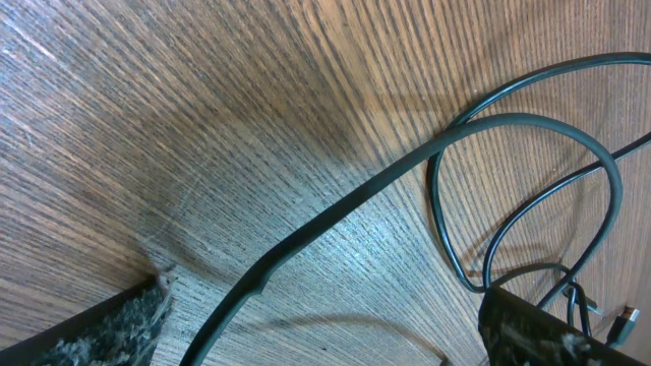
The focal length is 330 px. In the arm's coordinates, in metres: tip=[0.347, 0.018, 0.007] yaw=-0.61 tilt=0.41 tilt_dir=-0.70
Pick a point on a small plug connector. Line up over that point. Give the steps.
Small plug connector: at (623, 326)
Where the gripper would land: (298, 255)
Error right in the image ~ 0.322 m
Error up in the image ~ -0.193 m
Image right, in the arm's axes = (cos(yaw), sin(yaw)) = (cos(-0.61), sin(-0.61)) = (0.820, -0.573)
Image up, in the arm's axes = (-sin(yaw), cos(yaw)) = (0.573, 0.820)
Move = error right * image right + error up * image up = 0.322 * (0.820, -0.573) + (-0.193) * (0.573, 0.820) = (0.153, -0.343) m
Goal = tip + move = (0.347, 0.018) + (0.153, -0.343) = (0.500, -0.325) m
Distance to move = sqrt(0.153**2 + (-0.343)**2) = 0.376 m
Lined up before the move (within 0.02 m)? 0.376 >= 0.02, so no
